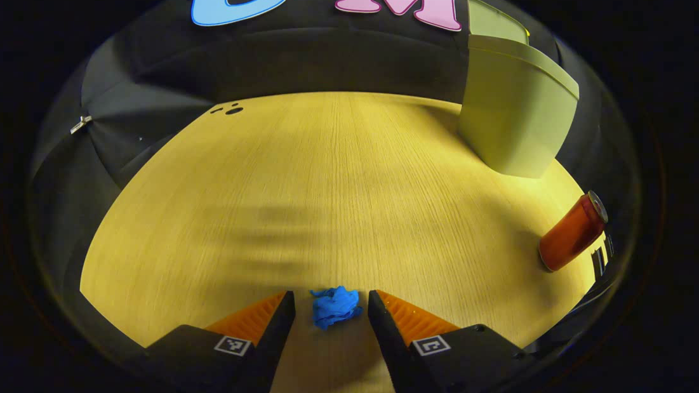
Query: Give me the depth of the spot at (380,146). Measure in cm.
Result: 32 cm.
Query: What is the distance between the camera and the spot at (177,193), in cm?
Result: 23 cm.
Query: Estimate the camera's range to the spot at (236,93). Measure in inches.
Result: 19 in.
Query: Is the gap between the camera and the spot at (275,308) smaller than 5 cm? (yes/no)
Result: No.
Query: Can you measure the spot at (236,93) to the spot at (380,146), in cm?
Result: 51 cm.
